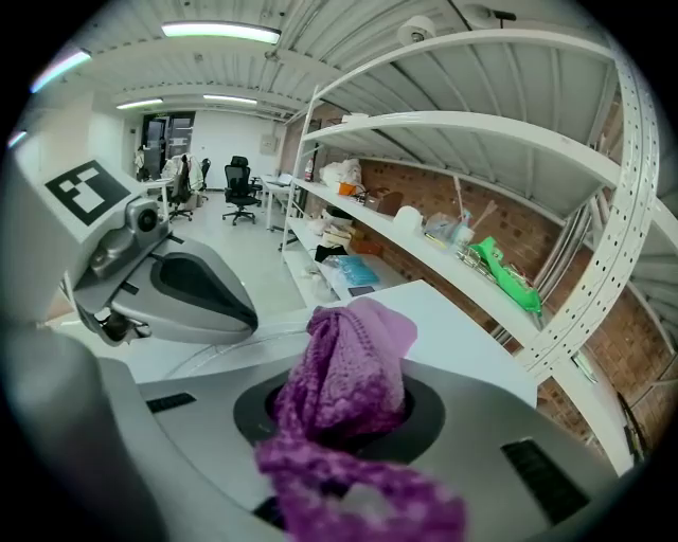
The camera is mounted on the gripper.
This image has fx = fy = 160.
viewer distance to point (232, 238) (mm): 2140
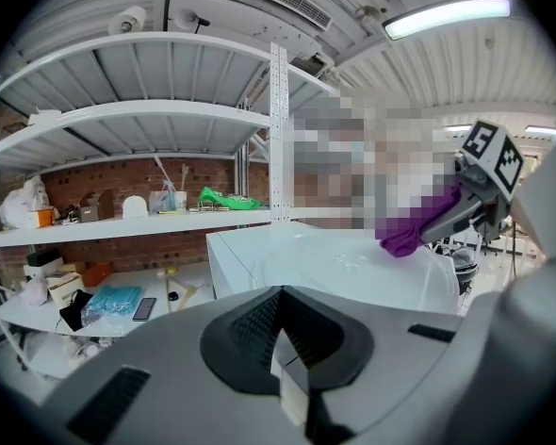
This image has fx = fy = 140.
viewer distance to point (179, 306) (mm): 525
